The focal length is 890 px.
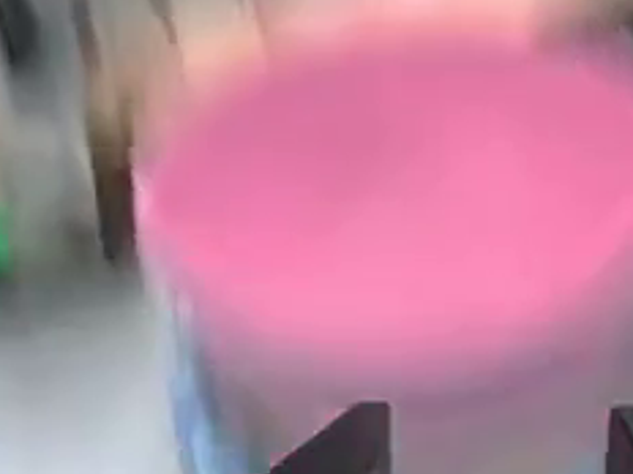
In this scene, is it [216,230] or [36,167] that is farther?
[36,167]

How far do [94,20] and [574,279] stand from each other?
1.278 feet

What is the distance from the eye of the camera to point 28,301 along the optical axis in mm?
421

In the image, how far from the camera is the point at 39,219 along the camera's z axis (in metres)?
0.42

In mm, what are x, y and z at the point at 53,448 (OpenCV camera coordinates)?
(-109, 89, 376)

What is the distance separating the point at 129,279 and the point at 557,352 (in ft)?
0.78

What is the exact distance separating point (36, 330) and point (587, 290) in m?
0.27

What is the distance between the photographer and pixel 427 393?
0.24m

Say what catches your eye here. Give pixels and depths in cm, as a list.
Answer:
- pink bowl (402, 208): 25.9 cm

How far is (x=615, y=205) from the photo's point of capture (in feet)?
0.80

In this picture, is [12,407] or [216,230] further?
[12,407]

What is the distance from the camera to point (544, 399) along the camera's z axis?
0.810 feet

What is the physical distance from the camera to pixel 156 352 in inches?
15.46

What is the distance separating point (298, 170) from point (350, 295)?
0.164ft

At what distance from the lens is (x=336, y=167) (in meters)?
0.27

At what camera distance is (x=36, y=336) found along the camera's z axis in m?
0.41

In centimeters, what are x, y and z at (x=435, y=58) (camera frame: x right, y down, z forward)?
(4.1, -6.0, 29.8)
